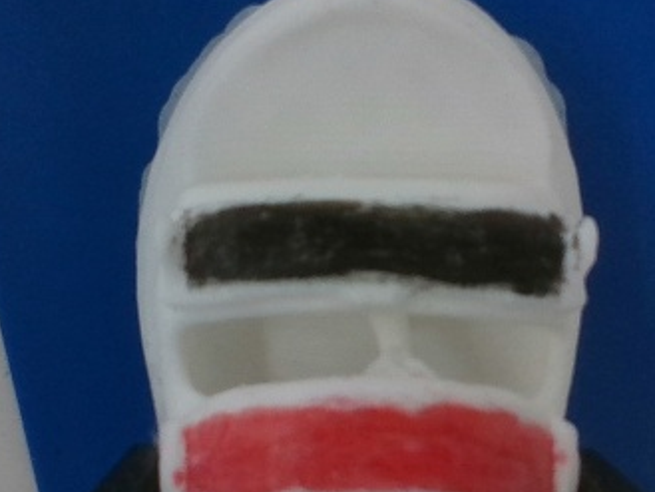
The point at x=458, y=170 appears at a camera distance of 4.6 inches.
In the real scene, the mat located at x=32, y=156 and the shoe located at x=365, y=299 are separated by 2.2 inches, point to point.
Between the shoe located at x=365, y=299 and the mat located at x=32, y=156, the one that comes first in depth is the shoe.
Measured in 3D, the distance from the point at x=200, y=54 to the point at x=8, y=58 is 1.1 inches.
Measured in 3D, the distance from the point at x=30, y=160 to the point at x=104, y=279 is 0.8 inches.
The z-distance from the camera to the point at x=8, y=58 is 5.0 inches.
